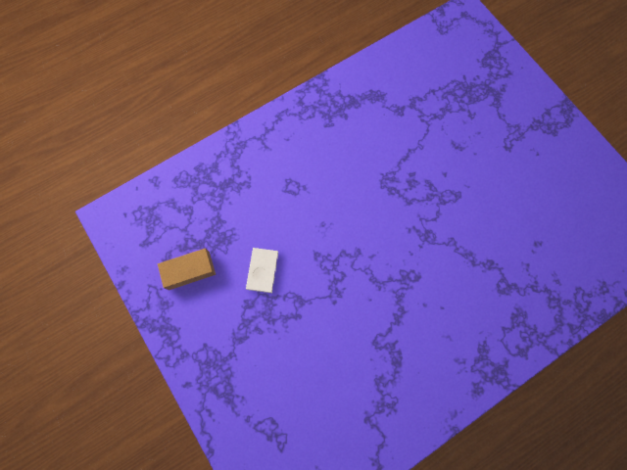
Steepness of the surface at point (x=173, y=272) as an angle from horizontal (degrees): 0 degrees
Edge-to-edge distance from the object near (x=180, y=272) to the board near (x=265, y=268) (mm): 59 mm
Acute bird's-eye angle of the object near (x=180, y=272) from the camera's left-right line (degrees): 19 degrees
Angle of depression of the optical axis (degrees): 75 degrees
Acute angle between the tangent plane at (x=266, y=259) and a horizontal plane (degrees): 0 degrees
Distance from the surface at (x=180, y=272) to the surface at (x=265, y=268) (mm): 143 mm
